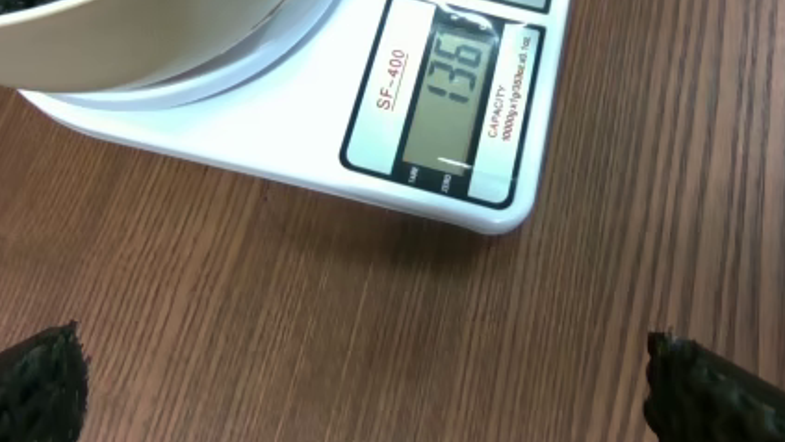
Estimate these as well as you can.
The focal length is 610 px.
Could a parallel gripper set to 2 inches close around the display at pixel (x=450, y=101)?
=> Yes.
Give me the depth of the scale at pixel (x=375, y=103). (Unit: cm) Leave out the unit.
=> 19.8
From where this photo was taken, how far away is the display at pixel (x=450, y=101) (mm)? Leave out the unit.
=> 199
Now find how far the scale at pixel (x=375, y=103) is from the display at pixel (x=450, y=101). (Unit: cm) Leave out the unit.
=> 2.4
